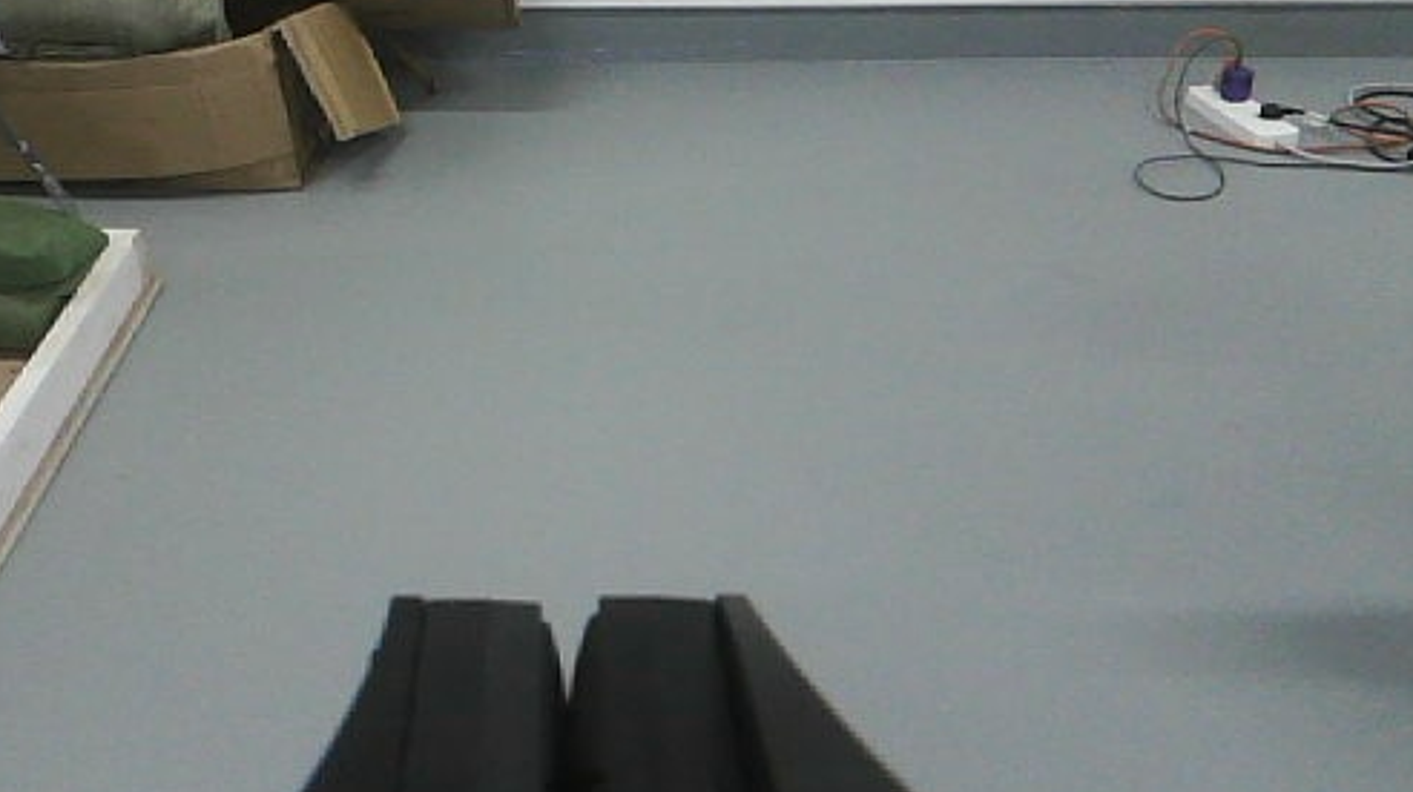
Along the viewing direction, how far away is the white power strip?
Depth: 95.8 inches.
